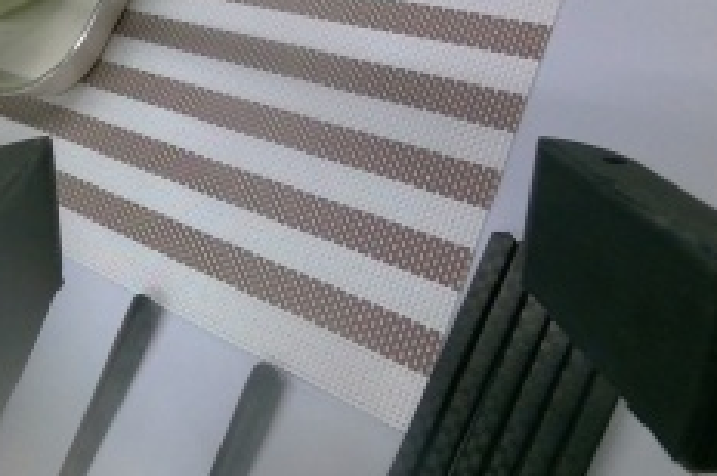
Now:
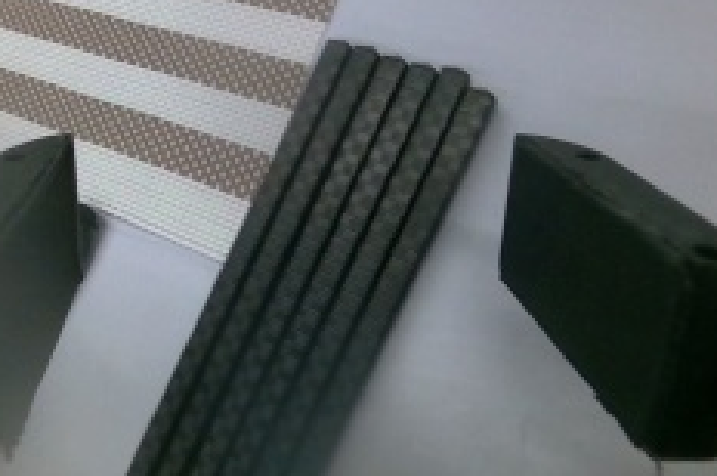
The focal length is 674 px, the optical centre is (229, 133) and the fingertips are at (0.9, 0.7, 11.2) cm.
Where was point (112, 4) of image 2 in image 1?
[282, 172]
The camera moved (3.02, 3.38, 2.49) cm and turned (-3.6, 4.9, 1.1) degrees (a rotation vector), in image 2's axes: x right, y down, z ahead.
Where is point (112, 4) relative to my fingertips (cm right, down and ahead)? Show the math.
In image 1: (282, 172)
Lens distortion: small
Without the rotation = (282, 172) rotated by (3.6, -4.9, -1.1) degrees = (225, 129)
Parallax in y = 129 - 4 = 125 px
Pixels from centre = 129 - 133 = -4 px
Depth = (focal length × move down - pixels from centre × move ahead) / parallax = (674 × 3.38 - (-4) × 2.49) / 125 = (2278.12 - (-9.96)) / 125 = 2288.08 / 125 = 18.3 cm
Right of the camera = (x - centre x) × depth / focal length = (112 - 229) × 18.3 / 674 = -3.2 cm
Down from the camera = (y - centre y) × depth / focal length = (4 - 133) × 18.3 / 674 = -3.5 cm
Offset = (right, down, depth) - fingertips = (-3.2, -3.5, 18.3) - (0.9, 0.7, 11.2) = (-4.1, -4.2, 7.1) cm
Between the fingers? no
